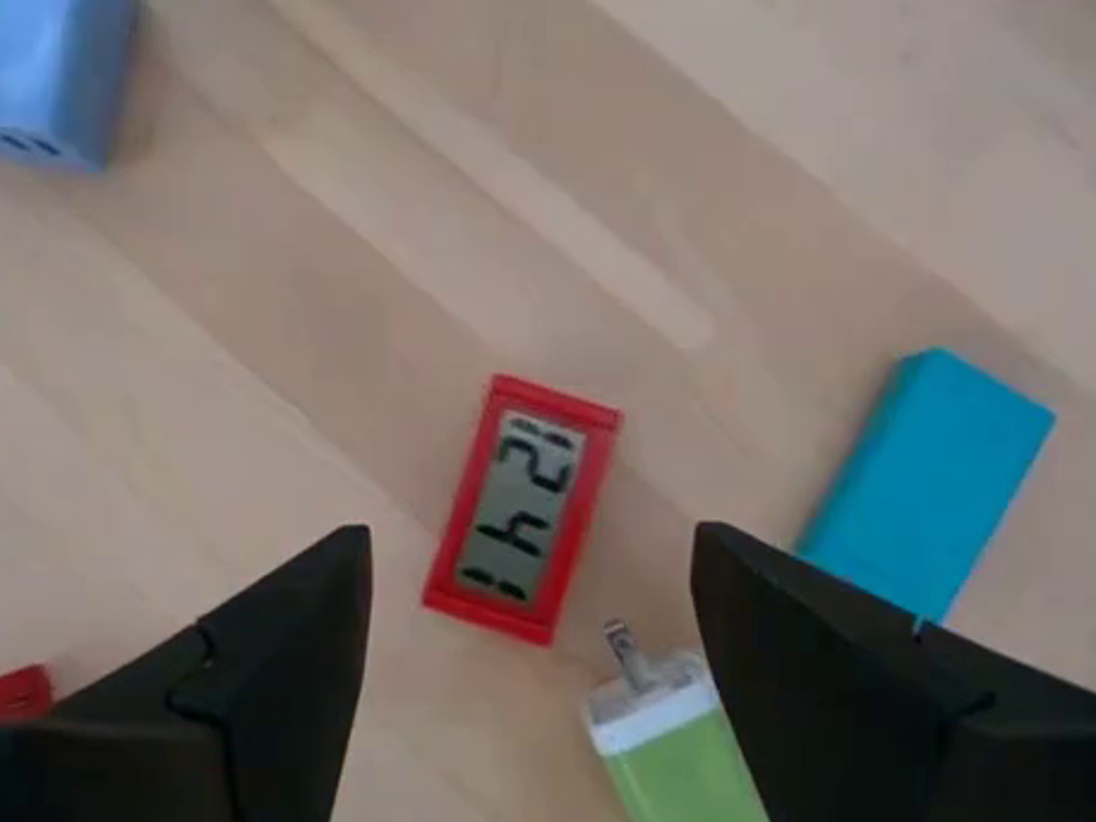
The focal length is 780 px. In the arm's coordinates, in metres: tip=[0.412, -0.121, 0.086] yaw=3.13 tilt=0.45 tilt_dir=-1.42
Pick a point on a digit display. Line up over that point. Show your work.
Digit display: at (524, 509)
Spot straight below the gripper: (537, 532)
Gap right in the image ≈ -0.003 m
Gap up in the image ≈ 0.005 m
Image right, in the arm's axes = (cos(yaw), sin(yaw)) = (cos(3.13), sin(3.13)) = (-1.000, 0.012)
Image up, in the arm's axes = (-sin(yaw), cos(yaw)) = (-0.012, -1.000)
Move = gap right × image right + gap up × image up = -0.003 × (-1.000, 0.012) + 0.005 × (-0.012, -1.000) = (0.003, -0.005) m
Target = tip + move = (0.412, -0.121) + (0.003, -0.005) = (0.415, -0.126) m
Length of the move = √(0.003² + (-0.005)²) = 0.006 m
Already lined up (within 0.02 m)? 0.006 < 0.02, so yes
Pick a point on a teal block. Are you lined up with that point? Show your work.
Teal block: at (926, 480)
Spot straight below the gripper: (537, 532)
Gap right in the image ≈ 0.095 m
Gap up in the image ≈ 0.012 m
Image right, in the arm's axes = (cos(yaw), sin(yaw)) = (cos(3.13), sin(3.13)) = (-1.000, 0.012)
Image up, in the arm's axes = (-sin(yaw), cos(yaw)) = (-0.012, -1.000)
Move = gap right × image right + gap up × image up = 0.095 × (-1.000, 0.012) + 0.012 × (-0.012, -1.000) = (-0.095, -0.011) m
Target = tip + move = (0.412, -0.121) + (-0.095, -0.011) = (0.317, -0.132) m
Length of the move = √((-0.095)² + (-0.011)²) = 0.096 m
Lined up (within 0.02 m)? 0.096 ≥ 0.02, so no
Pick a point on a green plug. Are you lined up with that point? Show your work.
Green plug: at (675, 744)
Spot straight below the gripper: (537, 532)
Gap right in the image ≈ 0.030 m
Gap up in the image ≈ -0.046 m
Image right, in the arm's axes = (cos(yaw), sin(yaw)) = (cos(3.13), sin(3.13)) = (-1.000, 0.012)
Image up, in the arm's axes = (-sin(yaw), cos(yaw)) = (-0.012, -1.000)
Move = gap right × image right + gap up × image up = 0.030 × (-1.000, 0.012) + (-0.046) × (-0.012, -1.000) = (-0.029, 0.046) m
Target = tip + move = (0.412, -0.121) + (-0.029, 0.046) = (0.383, -0.075) m
Length of the move = √((-0.029)² + 0.046²) = 0.054 m
Lined up (within 0.02 m)? 0.054 ≥ 0.02, so no
